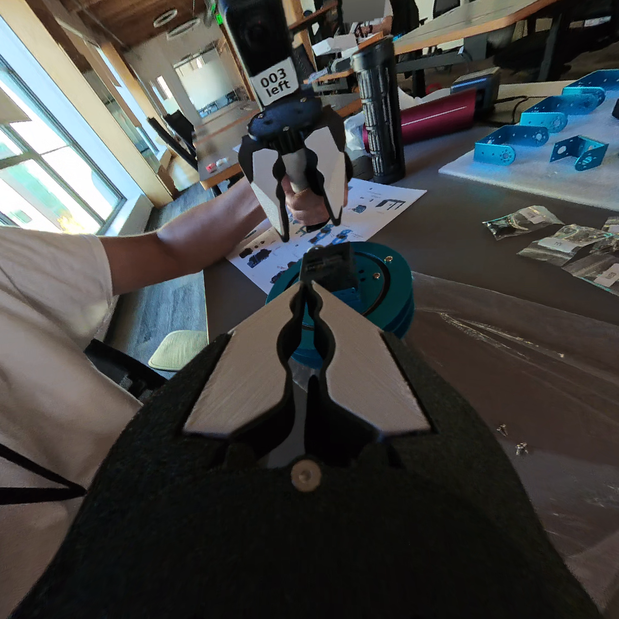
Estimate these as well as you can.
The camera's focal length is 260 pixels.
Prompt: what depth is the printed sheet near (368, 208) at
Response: about 42.5 centimetres

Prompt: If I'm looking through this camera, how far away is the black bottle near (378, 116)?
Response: about 39.1 centimetres

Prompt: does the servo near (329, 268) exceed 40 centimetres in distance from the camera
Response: no

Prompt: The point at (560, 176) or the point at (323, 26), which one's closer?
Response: the point at (560, 176)

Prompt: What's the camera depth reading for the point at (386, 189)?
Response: about 44.5 centimetres

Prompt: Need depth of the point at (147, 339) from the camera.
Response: about 182.7 centimetres

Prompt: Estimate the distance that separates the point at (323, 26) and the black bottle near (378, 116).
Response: about 418.4 centimetres

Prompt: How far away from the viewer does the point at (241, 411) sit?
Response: about 6.8 centimetres

